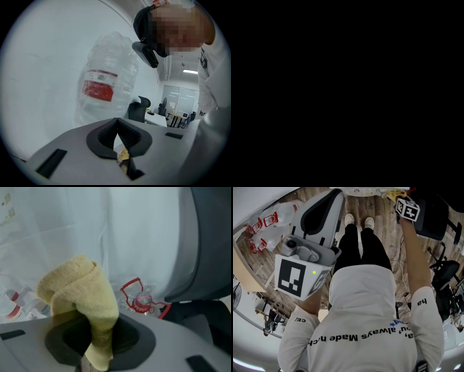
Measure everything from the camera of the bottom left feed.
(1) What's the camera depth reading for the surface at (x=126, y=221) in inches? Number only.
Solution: 11.1
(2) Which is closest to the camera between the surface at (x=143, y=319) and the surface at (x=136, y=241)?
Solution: surface at (x=143, y=319)
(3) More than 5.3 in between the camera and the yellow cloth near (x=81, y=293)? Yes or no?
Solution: No
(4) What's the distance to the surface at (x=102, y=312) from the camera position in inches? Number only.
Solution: 3.1
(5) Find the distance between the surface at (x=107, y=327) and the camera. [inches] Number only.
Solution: 3.3
